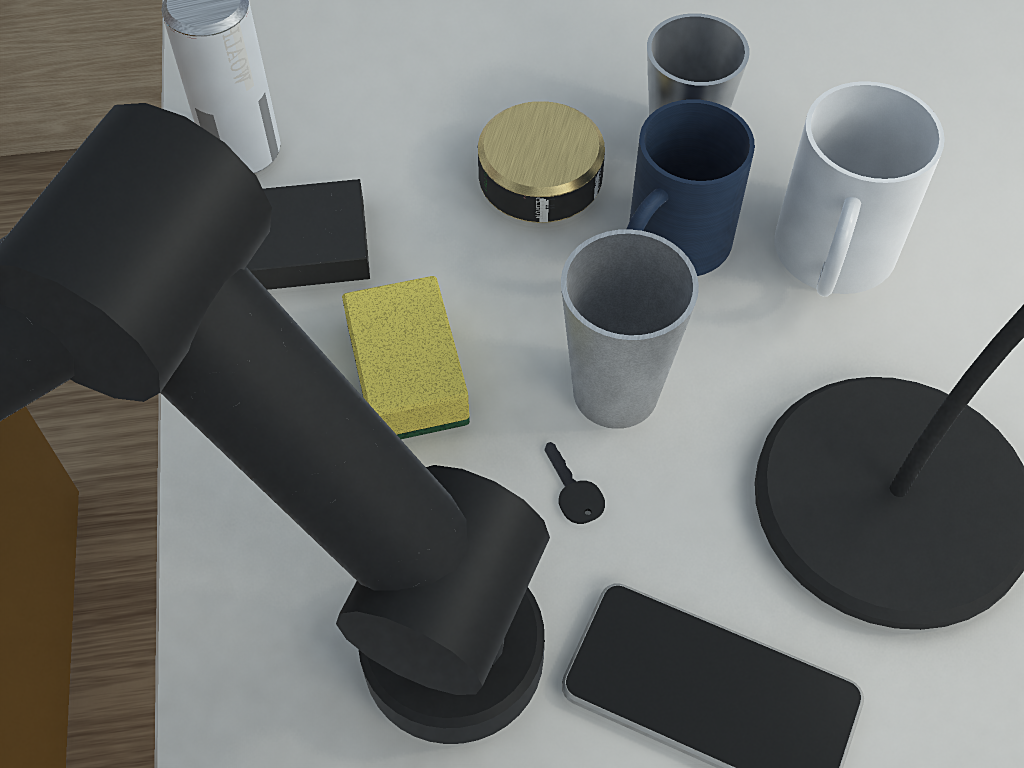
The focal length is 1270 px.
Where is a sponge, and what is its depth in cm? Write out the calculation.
Location: (407, 357)
Opposite edges: (390, 284), (424, 433)
Apparent size = sqrt((424 - 390)**2 + (433 - 284)**2) = 153 px
Actual size ~ 9.6 cm
Distance from the camera = focal length * actual size / apparent size = 1270 * 9.6 / 153 = 79.7 cm
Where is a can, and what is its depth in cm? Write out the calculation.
Location: (541, 161)
Opposite edges: (478, 162), (603, 162)
Apparent size = 603 - 478 = 125 px
Actual size ~ 8.2 cm
Distance from the camera = focal length * actual size / apparent size = 1270 * 8.2 / 125 = 83.3 cm
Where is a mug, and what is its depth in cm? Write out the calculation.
Location: (694, 155)
Opposite edges: (635, 172), (743, 197)
Apparent size = sqrt((743 - 635)**2 + (197 - 172)**2) = 111 px
Actual size ~ 6.8 cm
Distance from the camera = focal length * actual size / apparent size = 1270 * 6.8 / 111 = 77.8 cm
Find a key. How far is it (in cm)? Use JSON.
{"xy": [575, 492], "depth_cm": 74.3}
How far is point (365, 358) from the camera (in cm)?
75.5
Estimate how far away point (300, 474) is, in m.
0.512
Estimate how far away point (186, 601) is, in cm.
71.0
